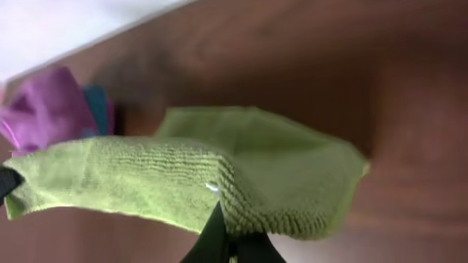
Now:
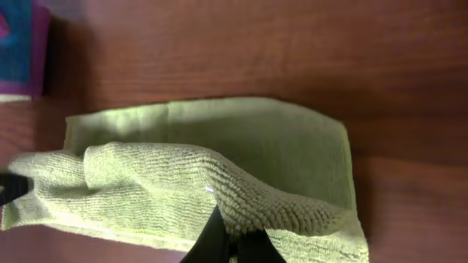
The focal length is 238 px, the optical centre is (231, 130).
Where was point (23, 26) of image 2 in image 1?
[102, 120]
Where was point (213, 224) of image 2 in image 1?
on the gripper
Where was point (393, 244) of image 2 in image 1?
out of view
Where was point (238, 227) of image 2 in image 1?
on the gripper
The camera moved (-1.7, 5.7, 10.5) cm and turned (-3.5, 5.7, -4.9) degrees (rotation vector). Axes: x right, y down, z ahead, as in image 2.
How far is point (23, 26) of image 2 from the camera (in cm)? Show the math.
In image 1: (102, 120)
Lens distortion: small
Without the rotation = (102, 120) rotated by (3.5, -5.7, 4.9) degrees = (71, 91)
Shift in y = 91 - 26 = 65 px
Pixels from centre = 91 - 130 = -39 px
Depth = (focal length * move down - pixels from centre * move ahead) / shift = (238 * 5.7 - (-39) * 10.5) / 65 = (1356.6 - (-409.5)) / 65 = 1766.1 / 65 = 27.2 cm
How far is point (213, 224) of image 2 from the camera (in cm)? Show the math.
In image 1: it moves with the camera, so can't triangulate
Depth ≈ 7.1 cm
